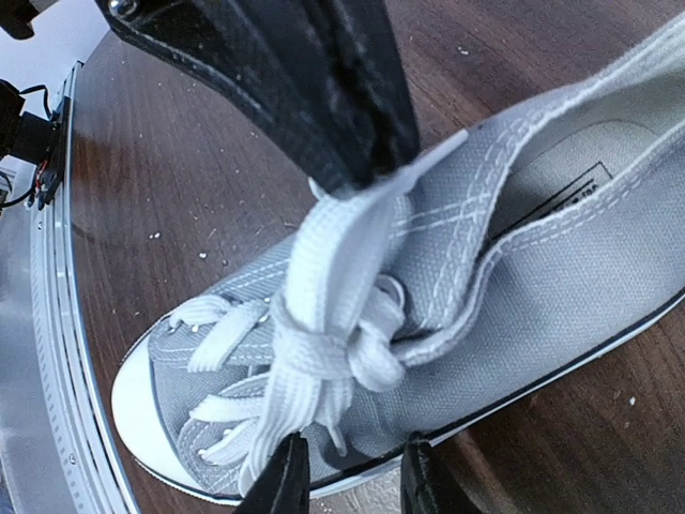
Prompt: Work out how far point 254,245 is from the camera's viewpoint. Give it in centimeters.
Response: approx. 16.6 centimeters

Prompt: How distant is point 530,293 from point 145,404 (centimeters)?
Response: approx. 13.6 centimeters

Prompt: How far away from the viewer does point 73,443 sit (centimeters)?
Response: approx. 22.6 centimeters

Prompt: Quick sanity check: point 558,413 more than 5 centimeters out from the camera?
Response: yes

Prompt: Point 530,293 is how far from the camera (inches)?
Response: approx. 3.1 inches

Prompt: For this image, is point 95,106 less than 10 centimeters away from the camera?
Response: no

